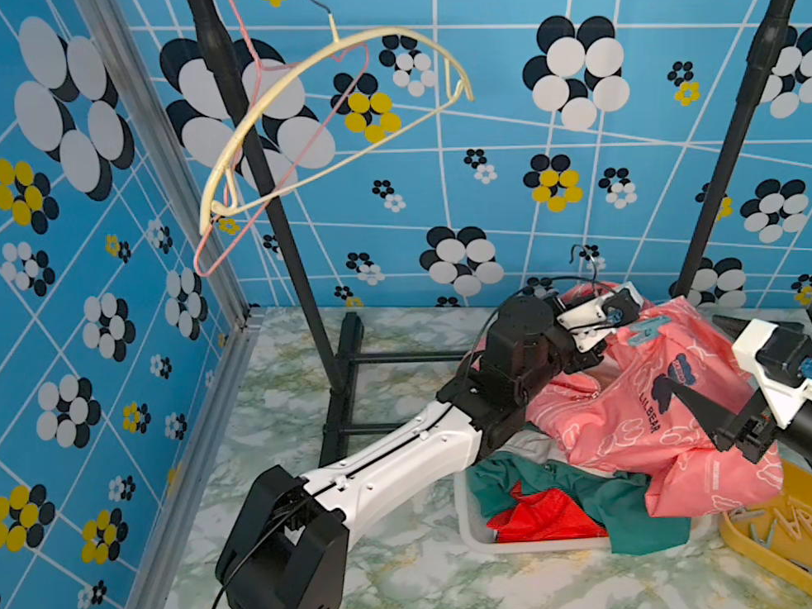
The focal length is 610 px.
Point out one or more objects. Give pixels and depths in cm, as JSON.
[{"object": "red white rainbow jacket", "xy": [546, 516], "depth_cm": 84.3}]
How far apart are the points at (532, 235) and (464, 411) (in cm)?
61.5
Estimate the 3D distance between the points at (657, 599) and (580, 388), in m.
0.33
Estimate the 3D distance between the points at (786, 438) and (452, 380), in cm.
33.4
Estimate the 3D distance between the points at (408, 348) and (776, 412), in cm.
80.3
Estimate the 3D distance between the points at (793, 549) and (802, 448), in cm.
51.3
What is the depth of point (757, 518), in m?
0.93
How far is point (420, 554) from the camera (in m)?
0.91
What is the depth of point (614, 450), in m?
0.71
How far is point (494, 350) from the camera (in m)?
0.61
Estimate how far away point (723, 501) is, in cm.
67.1
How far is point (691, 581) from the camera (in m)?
0.89
